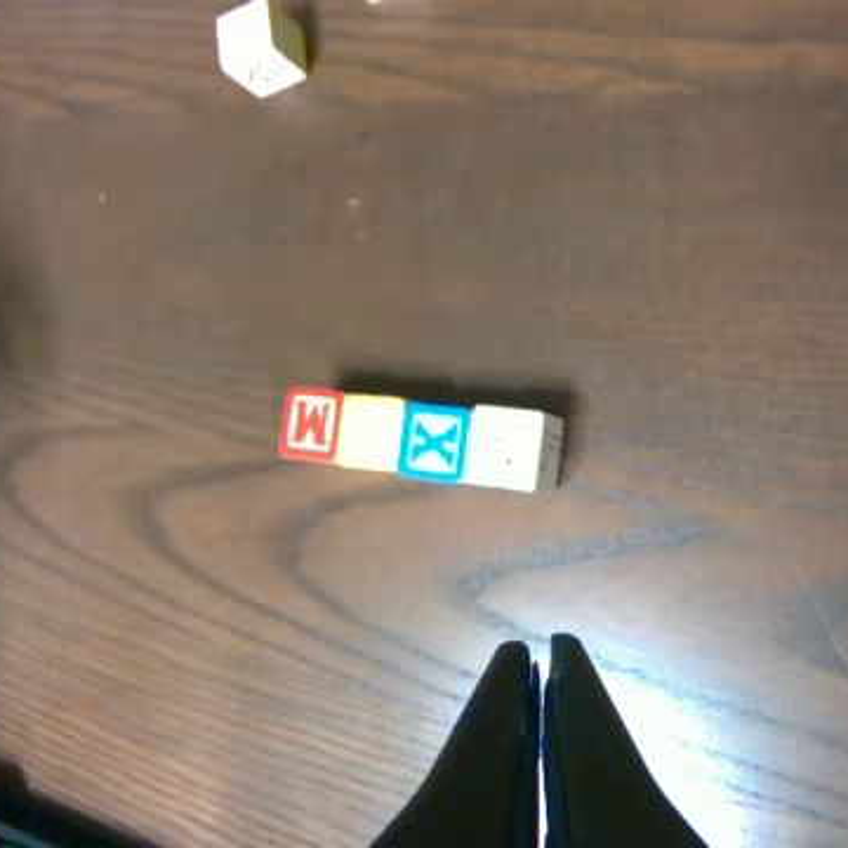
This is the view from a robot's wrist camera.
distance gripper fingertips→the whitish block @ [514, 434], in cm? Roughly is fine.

roughly 21cm

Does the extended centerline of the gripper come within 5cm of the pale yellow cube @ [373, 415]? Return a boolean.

false

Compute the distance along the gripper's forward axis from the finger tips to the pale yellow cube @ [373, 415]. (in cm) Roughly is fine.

Roughly 22cm ahead of the tips.

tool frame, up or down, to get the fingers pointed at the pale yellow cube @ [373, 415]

Move down.

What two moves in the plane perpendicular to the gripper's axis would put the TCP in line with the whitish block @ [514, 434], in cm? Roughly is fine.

Move the gripper 1cm to the left and 6cm down.

